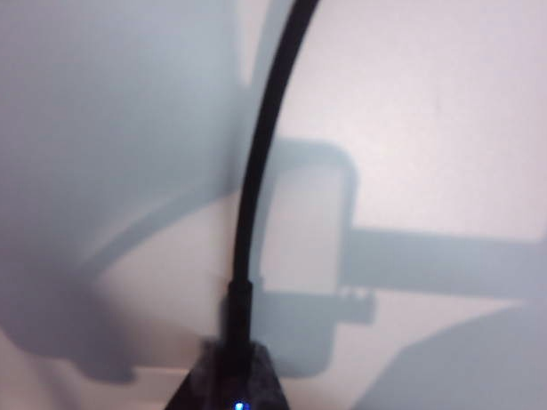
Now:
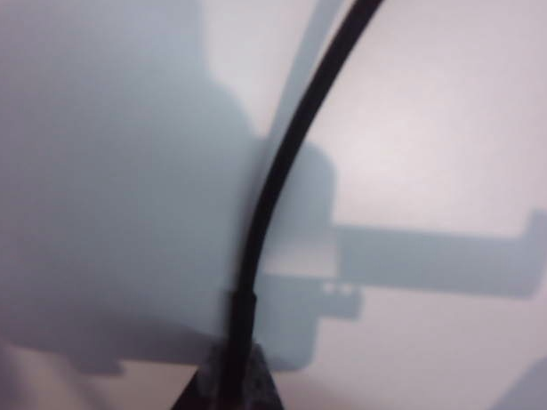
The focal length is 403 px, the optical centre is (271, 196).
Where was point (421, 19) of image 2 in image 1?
out of view
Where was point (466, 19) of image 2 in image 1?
out of view
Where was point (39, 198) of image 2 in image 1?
out of view
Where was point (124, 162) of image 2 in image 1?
out of view
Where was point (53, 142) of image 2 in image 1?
out of view
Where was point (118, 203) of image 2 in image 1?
out of view
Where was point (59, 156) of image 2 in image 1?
out of view
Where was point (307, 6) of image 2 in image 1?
out of view
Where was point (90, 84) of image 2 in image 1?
out of view
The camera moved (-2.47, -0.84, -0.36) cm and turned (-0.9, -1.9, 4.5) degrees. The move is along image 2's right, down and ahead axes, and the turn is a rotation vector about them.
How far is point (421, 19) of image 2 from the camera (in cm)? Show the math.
Match in image 1: out of view, so can't triangulate
Depth by eye ≈ 6.7 cm
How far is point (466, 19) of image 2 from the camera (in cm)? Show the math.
Match in image 1: out of view, so can't triangulate
Depth by eye ≈ 6.7 cm
